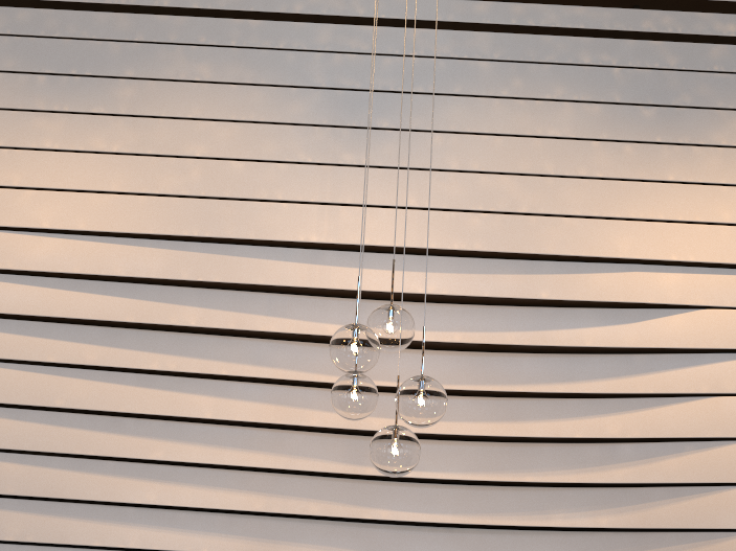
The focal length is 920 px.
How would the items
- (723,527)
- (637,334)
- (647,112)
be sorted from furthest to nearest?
1. (647,112)
2. (637,334)
3. (723,527)

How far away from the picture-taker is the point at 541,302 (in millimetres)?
3869

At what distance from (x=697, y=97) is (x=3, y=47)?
3.03 metres

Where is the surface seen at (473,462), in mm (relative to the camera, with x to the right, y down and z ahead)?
(456, 808, 3919)

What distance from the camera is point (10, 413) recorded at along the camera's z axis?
3767mm

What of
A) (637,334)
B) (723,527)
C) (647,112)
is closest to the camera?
(723,527)

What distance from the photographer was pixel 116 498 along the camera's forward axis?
12.3ft

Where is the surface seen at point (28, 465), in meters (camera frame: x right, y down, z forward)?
(-1.38, 0.78, 3.74)

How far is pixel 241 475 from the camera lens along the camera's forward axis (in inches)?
153

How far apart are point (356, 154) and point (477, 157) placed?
516mm

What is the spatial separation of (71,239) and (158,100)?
2.33 feet

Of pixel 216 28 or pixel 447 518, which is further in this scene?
pixel 216 28

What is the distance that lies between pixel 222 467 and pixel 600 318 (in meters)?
1.73

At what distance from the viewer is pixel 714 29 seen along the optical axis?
4.19m

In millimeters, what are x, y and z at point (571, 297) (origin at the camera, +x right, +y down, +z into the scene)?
(840, 92, 3807)

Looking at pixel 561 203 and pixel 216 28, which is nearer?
pixel 561 203

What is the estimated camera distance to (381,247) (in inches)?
152

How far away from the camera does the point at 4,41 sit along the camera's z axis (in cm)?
417

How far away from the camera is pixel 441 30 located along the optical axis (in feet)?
13.7

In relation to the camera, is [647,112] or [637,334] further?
[647,112]

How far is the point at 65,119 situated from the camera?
13.3 ft

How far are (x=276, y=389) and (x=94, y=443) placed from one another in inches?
30.6

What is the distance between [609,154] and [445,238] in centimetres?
81
